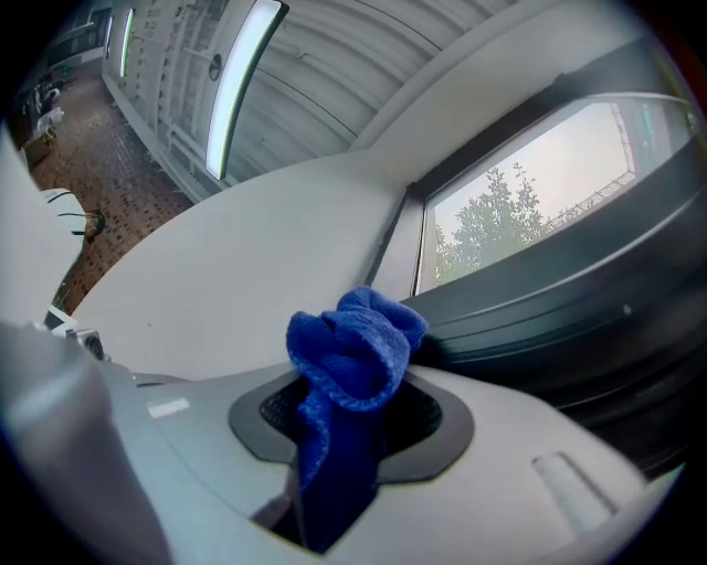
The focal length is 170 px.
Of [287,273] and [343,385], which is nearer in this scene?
[343,385]

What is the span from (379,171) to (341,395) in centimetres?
76.1

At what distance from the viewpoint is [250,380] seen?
65mm

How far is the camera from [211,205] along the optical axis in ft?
0.587

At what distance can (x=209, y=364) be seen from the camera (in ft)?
0.409

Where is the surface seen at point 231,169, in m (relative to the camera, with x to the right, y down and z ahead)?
(-1.281, -1.166, 1.326)

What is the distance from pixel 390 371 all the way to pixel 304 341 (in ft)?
0.149

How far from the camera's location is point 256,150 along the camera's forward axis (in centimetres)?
112.0

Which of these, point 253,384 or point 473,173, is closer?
point 253,384

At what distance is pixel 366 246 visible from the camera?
35.2 cm

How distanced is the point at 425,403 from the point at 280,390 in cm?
6.6

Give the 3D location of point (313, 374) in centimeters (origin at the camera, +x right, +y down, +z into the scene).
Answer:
(-2.0, 4.7, 7.6)

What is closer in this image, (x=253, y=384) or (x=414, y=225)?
(x=253, y=384)

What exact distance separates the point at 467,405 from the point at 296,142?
1515 millimetres

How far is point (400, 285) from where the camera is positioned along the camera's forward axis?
0.994ft

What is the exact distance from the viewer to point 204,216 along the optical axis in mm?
169

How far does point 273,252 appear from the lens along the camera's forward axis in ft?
0.716

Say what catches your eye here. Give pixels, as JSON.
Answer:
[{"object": "blue cloth", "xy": [355, 352]}]
